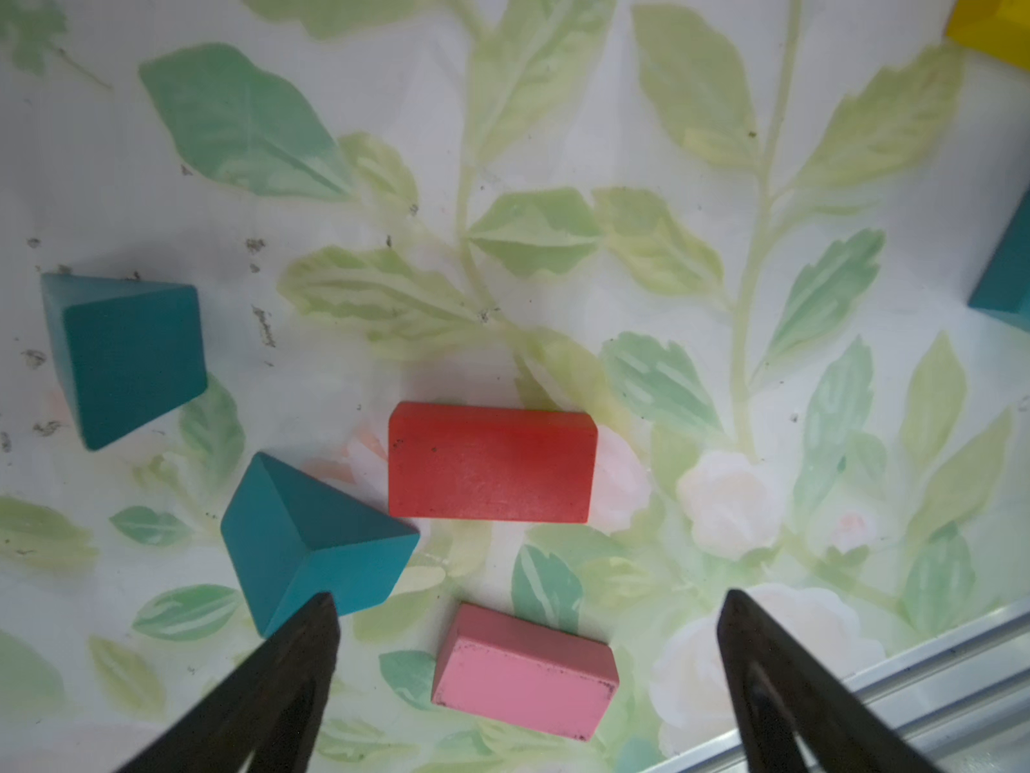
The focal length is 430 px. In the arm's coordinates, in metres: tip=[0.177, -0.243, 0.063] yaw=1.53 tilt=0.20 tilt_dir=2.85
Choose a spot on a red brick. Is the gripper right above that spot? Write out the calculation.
Red brick: at (490, 461)
Spot straight below the gripper: (527, 512)
Gap right in the picture ≈ -0.011 m
Gap up in the picture ≈ 0.017 m
Picture right, in the arm's axes = (cos(yaw), sin(yaw)) = (cos(1.53), sin(1.53)) = (0.041, 0.999)
Picture up, in the arm's axes = (-sin(yaw), cos(yaw)) = (-0.999, 0.041)
Move = gap right × picture right + gap up × picture up = -0.011 × (0.041, 0.999) + 0.017 × (-0.999, 0.041) = (-0.017, -0.010) m
New position = tip + move = (0.177, -0.243) + (-0.017, -0.010) = (0.160, -0.253) m
Length of the move = √((-0.017)² + (-0.010)²) = 0.01972 m
Lined up (within 0.02 m)? 0.01972 < 0.02, so yes
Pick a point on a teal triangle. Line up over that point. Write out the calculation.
Teal triangle: at (315, 542)
Spot straight below the gripper: (527, 512)
Gap right in the picture ≈ -0.059 m
Gap up in the picture ≈ 0.001 m
Picture right, in the arm's axes = (cos(yaw), sin(yaw)) = (cos(1.53), sin(1.53)) = (0.041, 0.999)
Picture up, in the arm's axes = (-sin(yaw), cos(yaw)) = (-0.999, 0.041)
Move = gap right × picture right + gap up × picture up = -0.059 × (0.041, 0.999) + 0.001 × (-0.999, 0.041) = (-0.003, -0.059) m
New position = tip + move = (0.177, -0.243) + (-0.003, -0.059) = (0.174, -0.302) m
Length of the move = √((-0.003)² + (-0.059)²) = 0.059 m
Lined up to begin with (within 0.02 m)? 0.059 ≥ 0.02, so no
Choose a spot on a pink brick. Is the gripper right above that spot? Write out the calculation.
Pink brick: at (524, 672)
Spot straight below the gripper: (527, 512)
Gap right in the picture ≈ -0.002 m
Gap up in the picture ≈ -0.056 m
Picture right, in the arm's axes = (cos(yaw), sin(yaw)) = (cos(1.53), sin(1.53)) = (0.041, 0.999)
Picture up, in the arm's axes = (-sin(yaw), cos(yaw)) = (-0.999, 0.041)
Move = gap right × picture right + gap up × picture up = -0.002 × (0.041, 0.999) + (-0.056) × (-0.999, 0.041) = (0.056, -0.004) m
New position = tip + move = (0.177, -0.243) + (0.056, -0.004) = (0.233, -0.247) m
Length of the move = √(0.056² + (-0.004)²) = 0.056 m
Lined up (within 0.02 m)? 0.056 ≥ 0.02, so no
